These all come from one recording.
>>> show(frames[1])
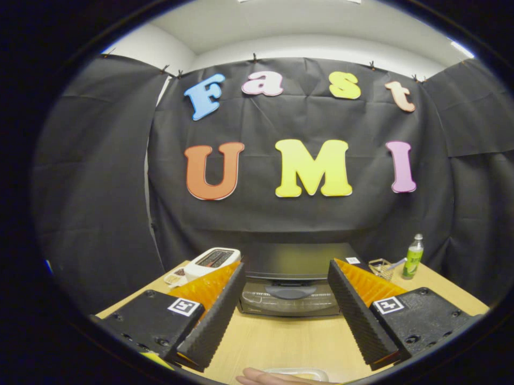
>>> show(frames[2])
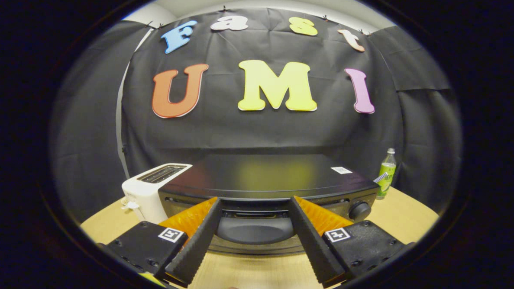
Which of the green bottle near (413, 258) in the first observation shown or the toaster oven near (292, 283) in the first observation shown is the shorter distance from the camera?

toaster oven

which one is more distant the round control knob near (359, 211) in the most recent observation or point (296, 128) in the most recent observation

point (296, 128) in the most recent observation

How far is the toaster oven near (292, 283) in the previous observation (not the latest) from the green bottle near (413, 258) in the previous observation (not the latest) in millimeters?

461

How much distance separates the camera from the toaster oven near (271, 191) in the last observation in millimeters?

166

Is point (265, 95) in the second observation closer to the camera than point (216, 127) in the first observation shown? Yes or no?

Yes

